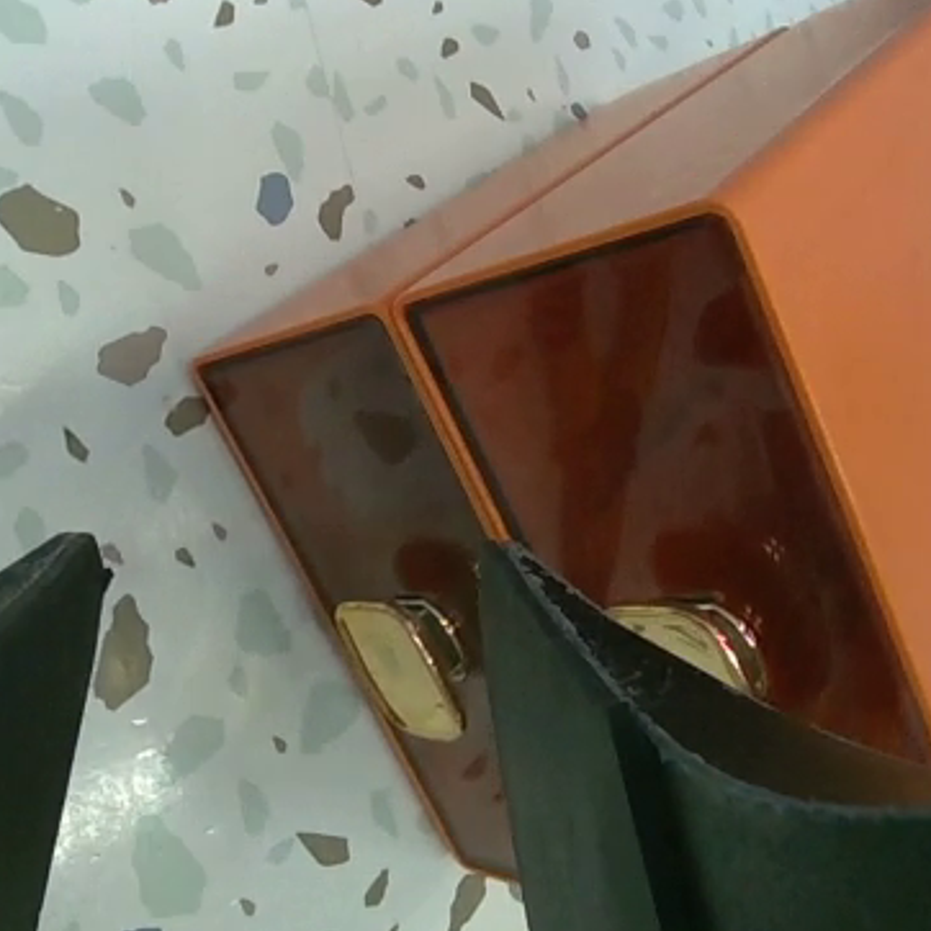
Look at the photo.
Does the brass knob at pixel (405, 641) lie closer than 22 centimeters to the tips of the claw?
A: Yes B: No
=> A
